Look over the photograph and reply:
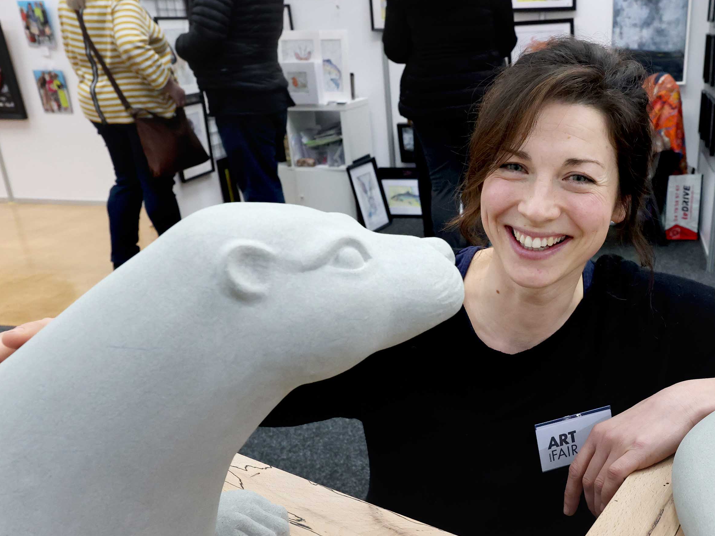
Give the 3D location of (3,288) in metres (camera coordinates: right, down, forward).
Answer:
(-1.70, 0.12, 4.05)

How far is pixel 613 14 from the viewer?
413cm

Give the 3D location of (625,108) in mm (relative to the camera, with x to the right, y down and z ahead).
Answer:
(442, -265, 1154)

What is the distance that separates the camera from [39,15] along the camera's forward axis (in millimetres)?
5358

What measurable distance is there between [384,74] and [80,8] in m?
2.07

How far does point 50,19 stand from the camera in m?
5.36

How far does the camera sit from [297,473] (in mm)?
2260

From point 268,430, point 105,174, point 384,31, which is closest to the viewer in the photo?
point 268,430

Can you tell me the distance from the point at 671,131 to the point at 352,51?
2068mm

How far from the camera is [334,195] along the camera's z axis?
178 inches

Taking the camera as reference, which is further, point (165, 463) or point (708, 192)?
point (708, 192)

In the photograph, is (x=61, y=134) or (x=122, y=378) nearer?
(x=122, y=378)

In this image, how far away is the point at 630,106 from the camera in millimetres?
1169

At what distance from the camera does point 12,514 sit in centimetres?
71

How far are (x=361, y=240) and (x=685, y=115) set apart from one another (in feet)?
13.7

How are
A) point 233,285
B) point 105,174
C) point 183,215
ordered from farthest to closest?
point 105,174
point 183,215
point 233,285

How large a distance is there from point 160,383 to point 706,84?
409cm

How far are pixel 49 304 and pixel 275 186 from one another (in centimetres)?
120

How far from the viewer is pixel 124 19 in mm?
3065

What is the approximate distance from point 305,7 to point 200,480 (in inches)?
176

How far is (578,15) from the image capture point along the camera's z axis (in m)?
4.20

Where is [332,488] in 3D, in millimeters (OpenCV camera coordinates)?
(-56, 573, 1893)

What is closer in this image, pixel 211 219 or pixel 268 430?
pixel 211 219
